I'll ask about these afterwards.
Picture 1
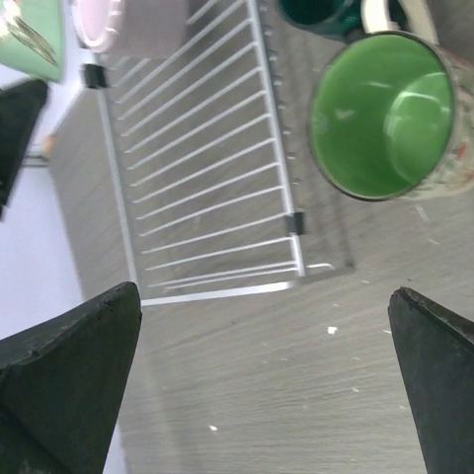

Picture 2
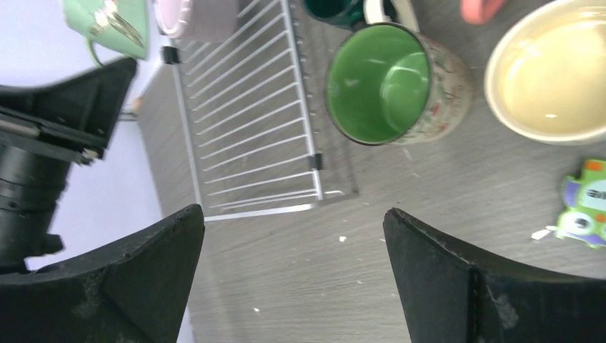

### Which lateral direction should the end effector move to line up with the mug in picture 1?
left

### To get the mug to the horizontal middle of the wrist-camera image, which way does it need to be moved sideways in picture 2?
right

